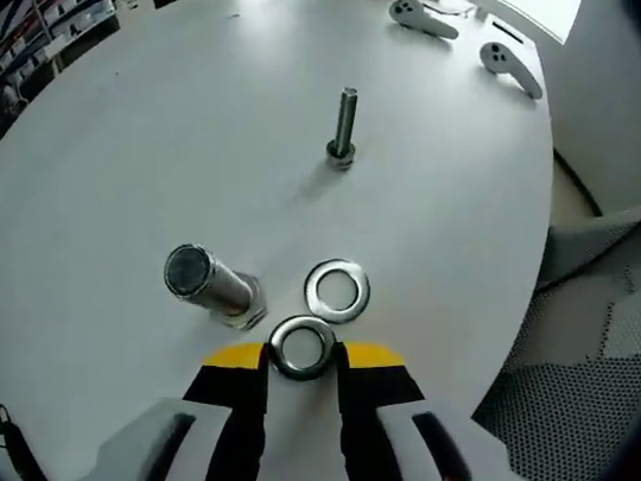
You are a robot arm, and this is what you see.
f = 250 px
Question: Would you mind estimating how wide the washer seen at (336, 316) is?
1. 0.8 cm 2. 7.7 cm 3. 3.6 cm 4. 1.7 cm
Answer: 3. 3.6 cm

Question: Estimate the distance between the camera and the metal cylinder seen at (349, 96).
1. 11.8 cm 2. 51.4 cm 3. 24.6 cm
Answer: 1. 11.8 cm

